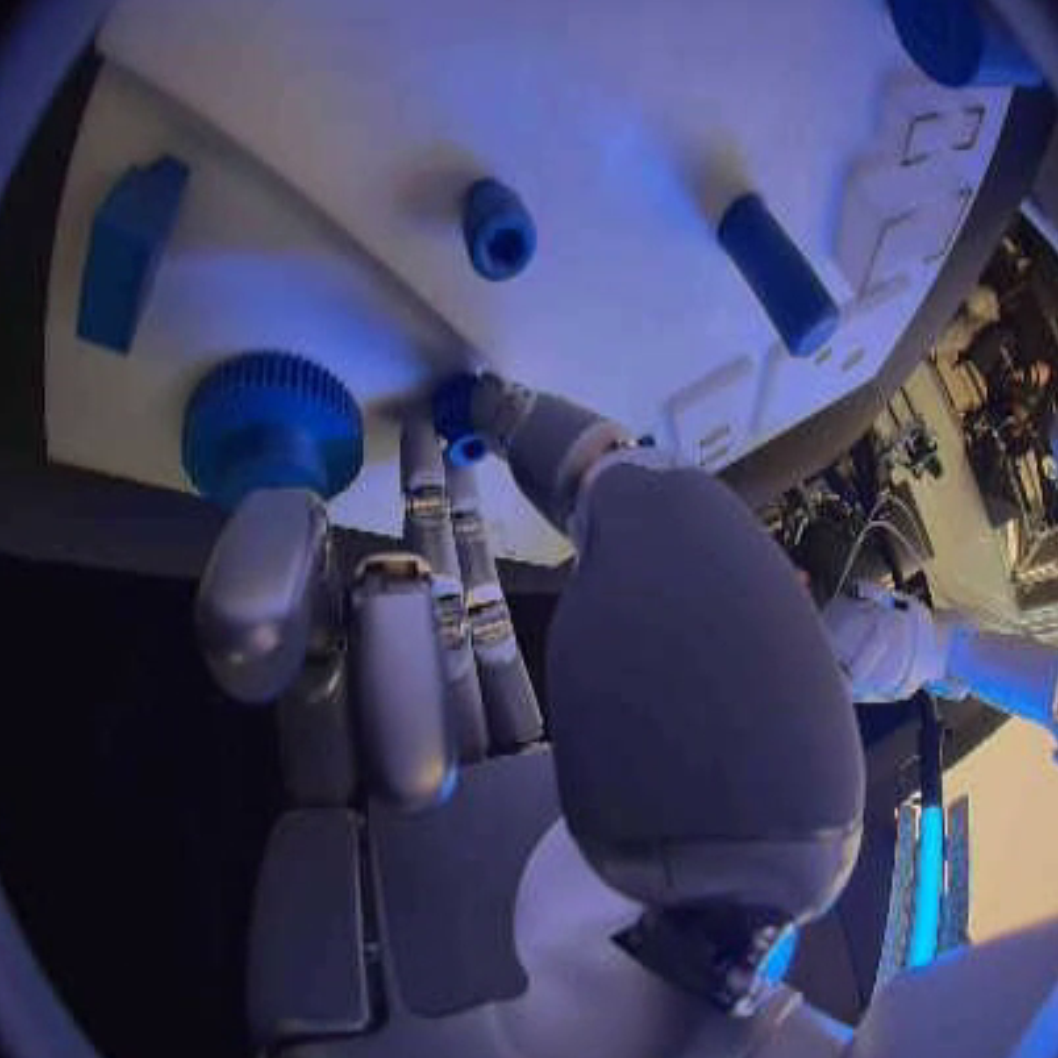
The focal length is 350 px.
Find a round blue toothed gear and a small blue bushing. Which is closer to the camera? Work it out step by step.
Round blue toothed gear: at (261, 419), depth ≈ 8.1 cm
Small blue bushing: at (498, 230), depth ≈ 5.4 cm
Comparison: 5.4 < 8.1
Closer: small blue bushing
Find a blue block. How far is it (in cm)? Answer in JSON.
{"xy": [780, 275], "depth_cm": 6.8}
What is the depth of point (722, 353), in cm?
14.5
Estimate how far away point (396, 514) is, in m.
0.18
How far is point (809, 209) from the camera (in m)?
0.08
